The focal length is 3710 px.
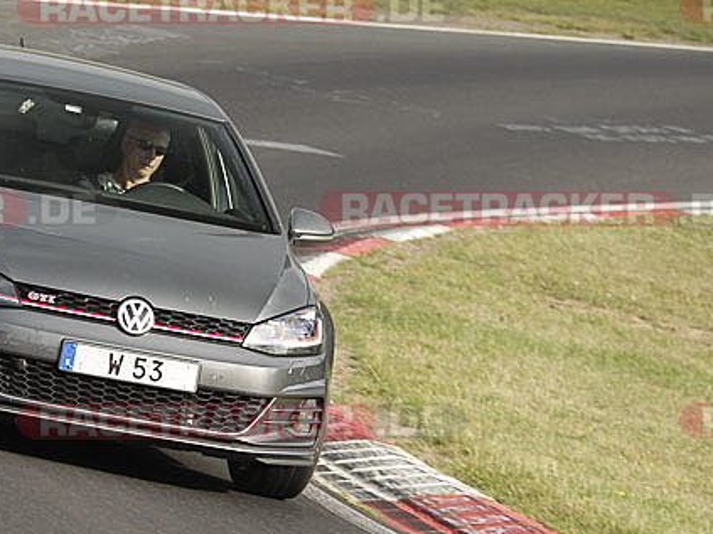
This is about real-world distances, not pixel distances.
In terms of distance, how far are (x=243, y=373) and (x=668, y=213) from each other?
19.7 m

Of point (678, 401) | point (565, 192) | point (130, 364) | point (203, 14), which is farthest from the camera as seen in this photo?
point (203, 14)

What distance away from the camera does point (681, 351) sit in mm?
25307

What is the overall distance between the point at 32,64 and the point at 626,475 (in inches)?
143

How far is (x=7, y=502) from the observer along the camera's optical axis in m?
13.9

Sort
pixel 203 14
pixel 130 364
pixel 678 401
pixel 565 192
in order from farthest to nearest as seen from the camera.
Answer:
pixel 203 14, pixel 565 192, pixel 678 401, pixel 130 364

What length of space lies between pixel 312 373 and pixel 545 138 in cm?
2454

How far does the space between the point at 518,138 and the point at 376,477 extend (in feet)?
73.8

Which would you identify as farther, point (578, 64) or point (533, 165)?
point (578, 64)

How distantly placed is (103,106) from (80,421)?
3075mm

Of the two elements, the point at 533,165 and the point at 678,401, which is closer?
the point at 678,401

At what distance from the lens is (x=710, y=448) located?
68.3 ft

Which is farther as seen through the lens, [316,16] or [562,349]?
[316,16]

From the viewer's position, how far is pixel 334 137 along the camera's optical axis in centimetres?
3595

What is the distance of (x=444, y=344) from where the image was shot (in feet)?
74.4

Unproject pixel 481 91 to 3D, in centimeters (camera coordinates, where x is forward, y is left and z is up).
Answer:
(4388, -147, 207)

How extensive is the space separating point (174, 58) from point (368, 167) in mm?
6598

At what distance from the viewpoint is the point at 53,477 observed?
48.8 feet

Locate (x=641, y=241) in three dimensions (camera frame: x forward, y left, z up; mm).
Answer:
(31768, -2430, 216)

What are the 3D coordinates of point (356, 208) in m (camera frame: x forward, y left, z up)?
(30.91, 0.00, 0.49)

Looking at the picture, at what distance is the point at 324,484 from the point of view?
55.1ft

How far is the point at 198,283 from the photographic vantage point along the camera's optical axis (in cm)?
1522

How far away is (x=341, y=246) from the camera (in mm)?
27605
